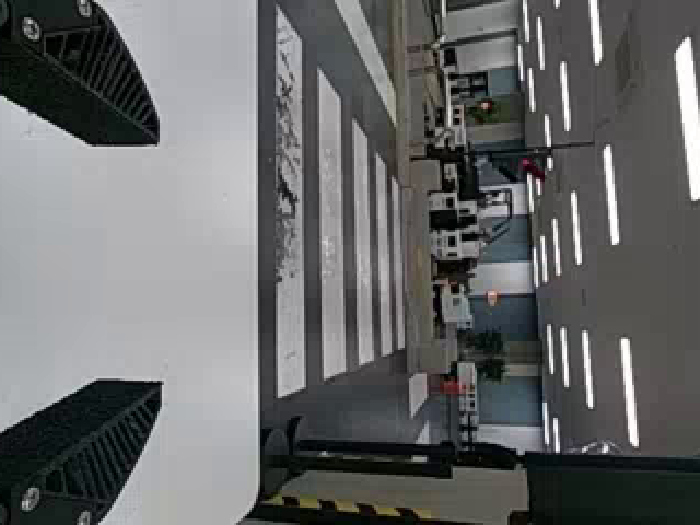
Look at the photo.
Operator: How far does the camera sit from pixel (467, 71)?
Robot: about 12.61 metres
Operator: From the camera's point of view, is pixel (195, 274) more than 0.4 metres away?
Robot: yes
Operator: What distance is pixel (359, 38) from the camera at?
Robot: about 4.73 metres
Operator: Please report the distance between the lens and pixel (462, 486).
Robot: about 2.54 metres
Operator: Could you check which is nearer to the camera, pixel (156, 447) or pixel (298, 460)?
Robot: pixel (156, 447)
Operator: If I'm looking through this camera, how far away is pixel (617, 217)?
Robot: about 5.92 metres
